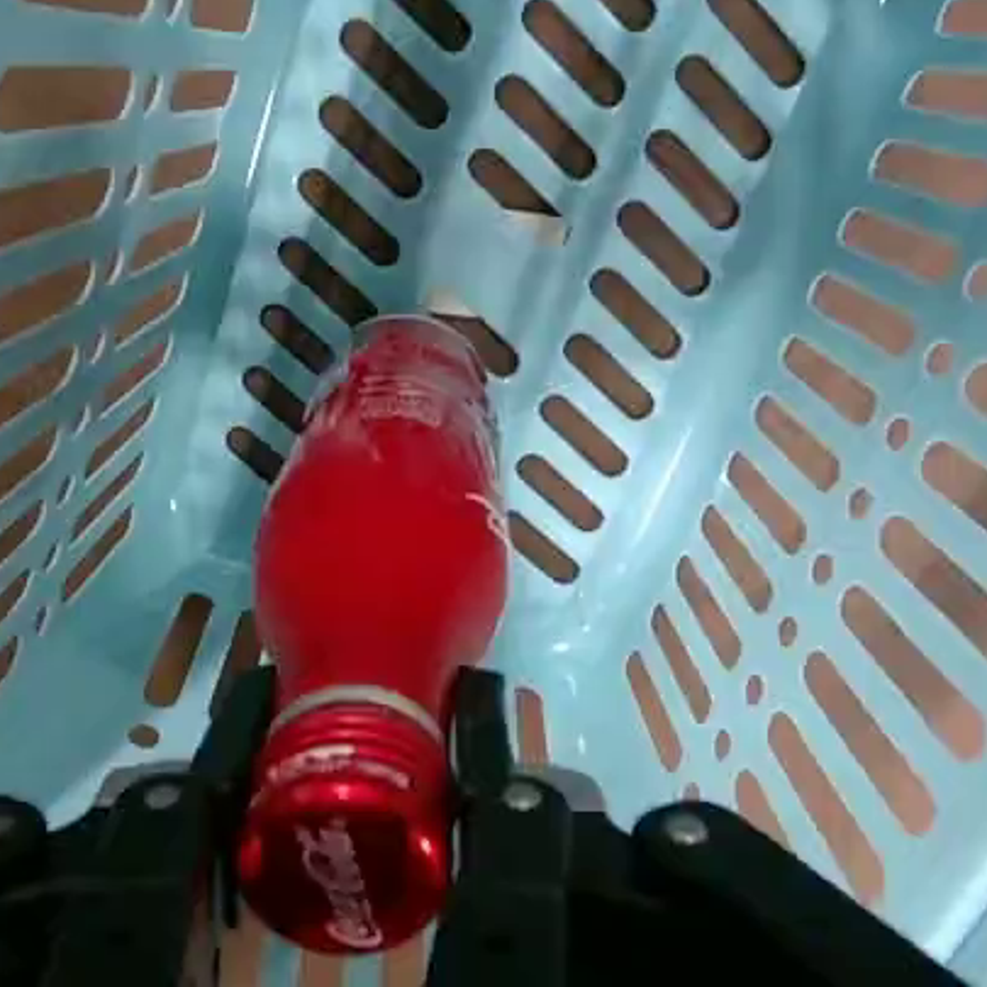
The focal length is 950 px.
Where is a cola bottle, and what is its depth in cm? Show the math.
Location: (369, 547)
Opposite edges: (258, 628), (491, 639)
Span in pixels = √((491 - 258)² + (639 - 628)²) = 233 px
Real span ≈ 4.1 cm
Distance = focal length · real span / span in pixels = 950 · 4.1 / 233 = 16.7 cm
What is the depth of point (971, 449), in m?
0.202
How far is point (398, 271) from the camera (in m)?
0.297
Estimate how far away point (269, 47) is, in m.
0.257
